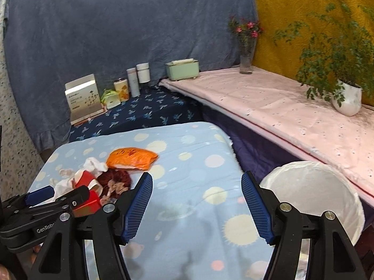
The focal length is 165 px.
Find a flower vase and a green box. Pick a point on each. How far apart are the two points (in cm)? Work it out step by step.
Flower vase: pixel (246, 61), depth: about 106.4 cm
Green box: pixel (183, 71), depth: about 94.5 cm
Difference across the image: about 45.8 cm
Depth difference = 106.4 - 94.5 = 11.9 cm
Straight-line distance = sqrt(difference across the image^2 + depth difference^2) = sqrt(45.8^2 + 11.9^2) = 47.3 cm
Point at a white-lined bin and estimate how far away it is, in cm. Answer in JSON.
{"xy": [313, 194], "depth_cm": 34.4}
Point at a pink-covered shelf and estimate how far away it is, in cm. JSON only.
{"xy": [288, 114], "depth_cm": 51.7}
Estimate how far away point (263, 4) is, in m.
0.777
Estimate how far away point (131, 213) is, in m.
0.076
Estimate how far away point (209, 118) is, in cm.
93.9
